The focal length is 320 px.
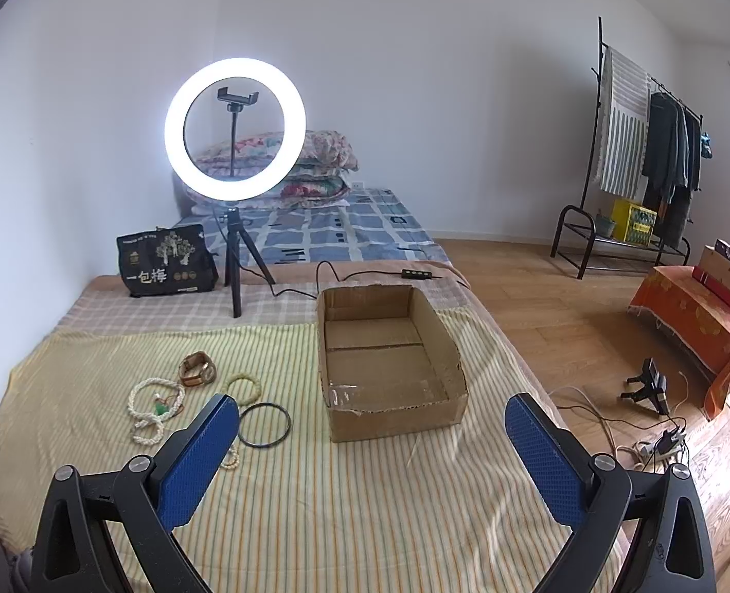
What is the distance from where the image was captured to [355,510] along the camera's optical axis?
0.875 ft

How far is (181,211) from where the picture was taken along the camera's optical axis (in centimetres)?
120.6

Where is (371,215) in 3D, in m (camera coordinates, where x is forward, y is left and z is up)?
(1.234, -0.026, 0.321)

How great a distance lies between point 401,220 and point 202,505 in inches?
43.93

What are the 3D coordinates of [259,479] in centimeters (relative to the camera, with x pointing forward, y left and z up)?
(29.1, 11.7, -19.9)

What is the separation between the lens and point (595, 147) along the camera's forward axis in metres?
1.376

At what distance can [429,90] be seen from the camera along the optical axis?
4.844 feet

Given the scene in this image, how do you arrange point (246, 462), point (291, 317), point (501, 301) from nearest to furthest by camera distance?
point (246, 462)
point (291, 317)
point (501, 301)

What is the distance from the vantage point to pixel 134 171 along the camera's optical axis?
0.795 meters

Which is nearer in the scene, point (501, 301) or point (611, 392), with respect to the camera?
point (611, 392)

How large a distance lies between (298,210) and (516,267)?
119.2cm

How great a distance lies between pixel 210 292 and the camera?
63.4 cm

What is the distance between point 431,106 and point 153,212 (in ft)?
4.905

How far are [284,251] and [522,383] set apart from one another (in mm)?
699

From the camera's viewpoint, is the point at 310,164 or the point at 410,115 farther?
the point at 410,115

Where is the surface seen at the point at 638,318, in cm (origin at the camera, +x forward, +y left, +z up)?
(118.9, -141.8, -10.5)

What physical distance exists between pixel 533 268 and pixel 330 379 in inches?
62.96

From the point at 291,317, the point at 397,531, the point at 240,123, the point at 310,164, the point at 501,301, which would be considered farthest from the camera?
the point at 240,123

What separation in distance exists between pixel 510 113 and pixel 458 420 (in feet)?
6.230

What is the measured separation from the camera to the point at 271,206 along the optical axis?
49.65 inches

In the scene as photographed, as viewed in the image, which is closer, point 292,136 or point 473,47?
point 292,136

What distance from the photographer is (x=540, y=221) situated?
6.311 feet

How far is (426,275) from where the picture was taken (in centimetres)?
71.3
